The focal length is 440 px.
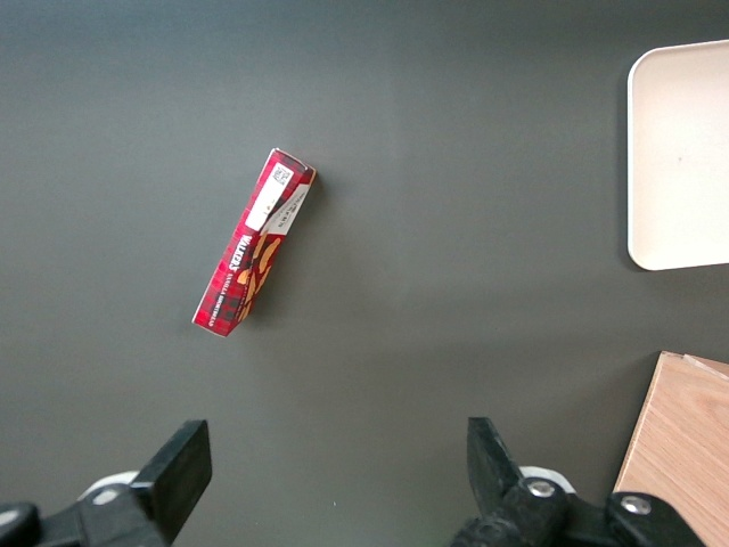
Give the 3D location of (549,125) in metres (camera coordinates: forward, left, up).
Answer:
(0.540, -0.223, 0.189)

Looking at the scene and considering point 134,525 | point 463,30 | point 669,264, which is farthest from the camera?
point 669,264

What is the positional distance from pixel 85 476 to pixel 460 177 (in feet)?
2.178

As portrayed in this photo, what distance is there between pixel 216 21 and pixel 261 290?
1.070 feet

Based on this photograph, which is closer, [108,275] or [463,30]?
[463,30]

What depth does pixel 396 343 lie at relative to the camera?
1.933 ft

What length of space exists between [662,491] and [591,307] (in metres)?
0.243

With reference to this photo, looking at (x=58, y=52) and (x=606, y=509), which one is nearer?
(x=606, y=509)

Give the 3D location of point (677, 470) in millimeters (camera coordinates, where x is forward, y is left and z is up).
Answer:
(524, -369, -227)

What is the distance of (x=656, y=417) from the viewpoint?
56.6cm

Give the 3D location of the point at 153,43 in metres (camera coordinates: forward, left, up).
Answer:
(0.523, 0.256, 0.281)

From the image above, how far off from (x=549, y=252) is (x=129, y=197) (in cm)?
54.0

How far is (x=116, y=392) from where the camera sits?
0.599 metres

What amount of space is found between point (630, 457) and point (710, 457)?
11.8cm

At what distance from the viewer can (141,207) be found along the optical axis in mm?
558

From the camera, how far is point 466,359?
59.2 cm

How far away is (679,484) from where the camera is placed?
1.712 ft

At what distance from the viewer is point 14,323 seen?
22.88 inches

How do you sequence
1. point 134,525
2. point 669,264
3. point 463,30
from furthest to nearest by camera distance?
point 669,264 → point 463,30 → point 134,525

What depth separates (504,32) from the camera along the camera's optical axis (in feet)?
1.711

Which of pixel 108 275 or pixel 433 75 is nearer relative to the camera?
pixel 433 75

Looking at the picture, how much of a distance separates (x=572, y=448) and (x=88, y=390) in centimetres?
67.2

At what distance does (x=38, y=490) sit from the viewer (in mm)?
624
